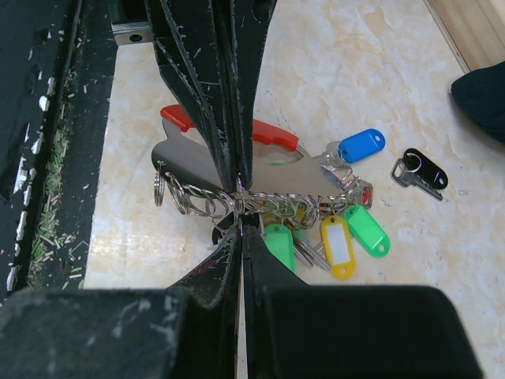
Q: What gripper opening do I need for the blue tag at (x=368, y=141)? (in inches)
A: 0.8
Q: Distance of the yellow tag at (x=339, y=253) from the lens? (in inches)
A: 9.5
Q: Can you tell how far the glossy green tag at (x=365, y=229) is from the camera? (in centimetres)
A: 24.8
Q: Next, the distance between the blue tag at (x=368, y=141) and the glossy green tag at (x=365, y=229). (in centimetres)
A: 7.6
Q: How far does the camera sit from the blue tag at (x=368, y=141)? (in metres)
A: 0.266
